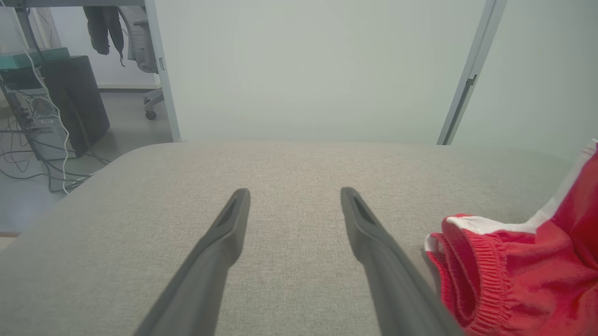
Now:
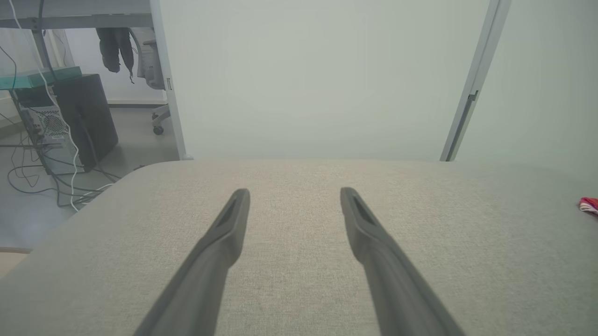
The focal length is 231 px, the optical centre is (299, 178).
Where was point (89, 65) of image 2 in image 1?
[77, 46]
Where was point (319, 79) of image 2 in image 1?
[317, 60]
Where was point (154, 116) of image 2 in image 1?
[146, 101]
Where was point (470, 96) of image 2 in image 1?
[468, 80]
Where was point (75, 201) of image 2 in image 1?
[68, 187]
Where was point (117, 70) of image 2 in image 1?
[106, 52]
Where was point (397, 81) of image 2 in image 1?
[396, 64]
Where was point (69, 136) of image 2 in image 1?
[59, 119]
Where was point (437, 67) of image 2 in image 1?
[437, 49]
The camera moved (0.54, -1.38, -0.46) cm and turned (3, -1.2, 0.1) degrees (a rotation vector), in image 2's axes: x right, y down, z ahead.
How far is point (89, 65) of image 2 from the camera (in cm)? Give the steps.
Match in image 1: (77, 46)
Lens distortion: too large to triangulate
Depth ≈ 262.3 cm
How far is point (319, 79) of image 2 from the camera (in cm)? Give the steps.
Match in image 1: (317, 60)
Lens distortion: small
Corrected for the turn = (317, 60) rotated by (-3, 1.2, -0.1) degrees = (321, 75)
Parallax in y = 75 − 79 = -4 px, too small to triangulate
Depth ≈ 74.9 cm
